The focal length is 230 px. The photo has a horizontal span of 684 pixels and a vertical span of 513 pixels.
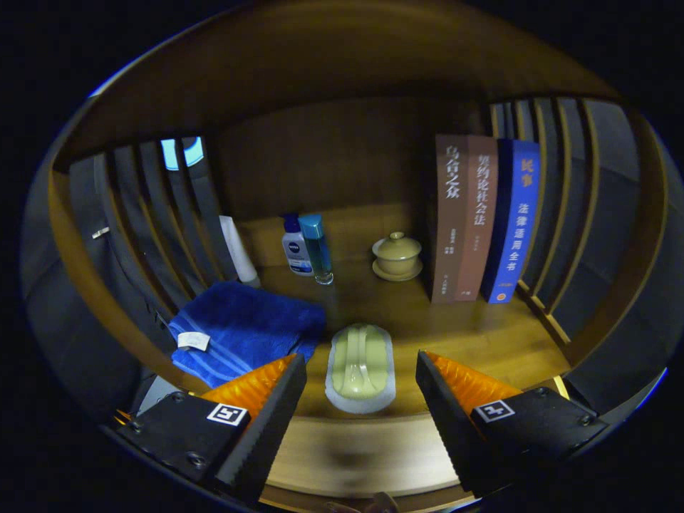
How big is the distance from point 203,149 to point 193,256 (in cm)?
23.0

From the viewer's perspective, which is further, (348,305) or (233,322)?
(348,305)

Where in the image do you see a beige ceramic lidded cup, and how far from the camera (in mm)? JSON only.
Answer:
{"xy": [397, 256], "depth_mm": 355}

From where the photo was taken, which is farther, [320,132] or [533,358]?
[320,132]

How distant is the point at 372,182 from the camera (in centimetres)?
39.5

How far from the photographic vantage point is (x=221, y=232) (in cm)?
39.2

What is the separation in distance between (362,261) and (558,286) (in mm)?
357

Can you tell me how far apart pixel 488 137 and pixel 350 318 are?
1.075 ft

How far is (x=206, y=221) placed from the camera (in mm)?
366

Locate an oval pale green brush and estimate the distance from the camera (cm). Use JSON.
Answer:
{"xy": [360, 368], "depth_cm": 19.0}

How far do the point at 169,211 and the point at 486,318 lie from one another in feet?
1.613

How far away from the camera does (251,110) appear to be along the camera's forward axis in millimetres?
286

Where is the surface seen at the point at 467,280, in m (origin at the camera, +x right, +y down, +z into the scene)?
(0.175, 0.037, 0.291)

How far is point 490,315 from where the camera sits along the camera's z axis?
0.891 ft

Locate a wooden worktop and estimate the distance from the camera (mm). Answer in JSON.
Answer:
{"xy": [469, 335], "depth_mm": 251}

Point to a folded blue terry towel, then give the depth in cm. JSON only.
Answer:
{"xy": [241, 328], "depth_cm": 24.9}

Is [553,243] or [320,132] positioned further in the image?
[320,132]

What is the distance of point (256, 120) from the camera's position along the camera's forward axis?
33.8cm

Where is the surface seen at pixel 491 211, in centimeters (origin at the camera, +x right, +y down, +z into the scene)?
(17.9, -6.4, 23.5)

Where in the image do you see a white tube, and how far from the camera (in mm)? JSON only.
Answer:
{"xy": [238, 249], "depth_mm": 385}

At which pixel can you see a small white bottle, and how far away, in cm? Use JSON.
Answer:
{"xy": [295, 245], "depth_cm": 41.4}

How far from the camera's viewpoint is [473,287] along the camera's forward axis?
29.5 centimetres

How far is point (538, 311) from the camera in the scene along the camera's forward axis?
23.8cm
